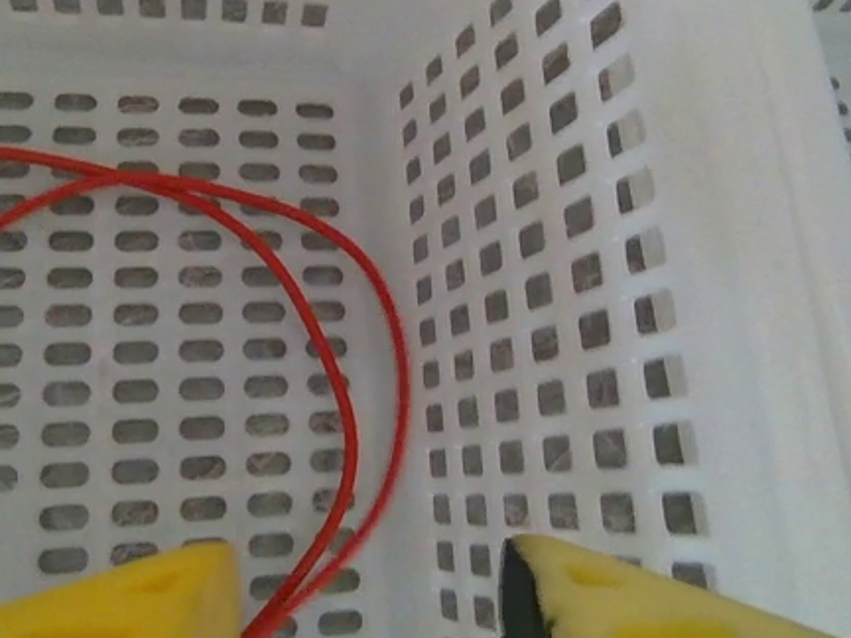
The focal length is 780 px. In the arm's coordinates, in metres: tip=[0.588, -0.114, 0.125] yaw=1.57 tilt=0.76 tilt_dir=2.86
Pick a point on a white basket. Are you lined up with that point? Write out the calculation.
White basket: at (509, 44)
Spot straight below the gripper: (268, 545)
Error right in the picture ≈ 0.041 m
Error up in the picture ≈ 0.100 m
Picture right, in the arm's axes = (cos(yaw), sin(yaw)) = (cos(1.57), sin(1.57)) = (0.001, 1.000)
Picture up, in the arm's axes = (-sin(yaw), cos(yaw)) = (-1.000, 0.001)
Move = error right × picture right + error up × picture up = 0.041 × (0.001, 1.000) + 0.100 × (-1.000, 0.001) = (-0.100, 0.041) m
Target = tip + move = (0.588, -0.114) + (-0.100, 0.041) = (0.488, -0.073) m
Length of the move = √((-0.100)² + 0.041²) = 0.108 m
Lined up (within 0.02 m)? 0.108 ≥ 0.02, so no
